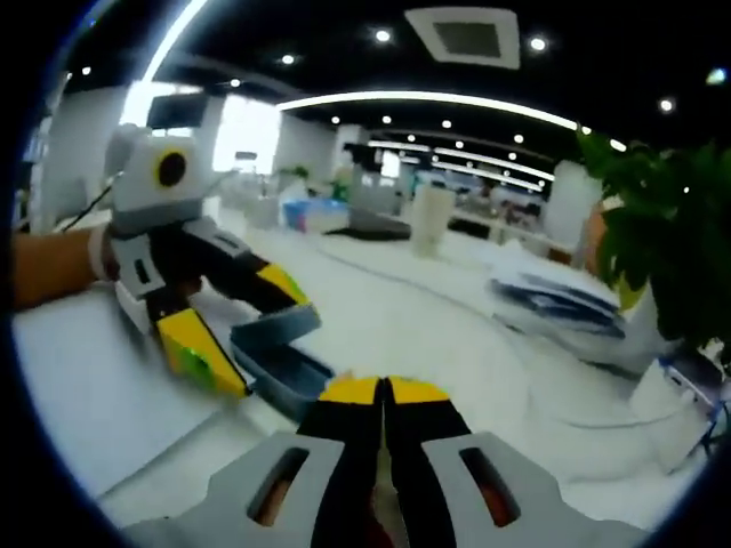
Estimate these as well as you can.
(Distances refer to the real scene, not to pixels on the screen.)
The estimated distance from the point at (249, 112) to the point at (215, 328) is 206.5 inches.
The estimated distance from the point at (401, 281) to the point at (409, 232) is 11.4 inches.
The estimated distance from the point at (305, 365) to the point at (422, 142) is 228.0 inches.
From the lens, the point at (354, 223) is about 20.8 inches away.
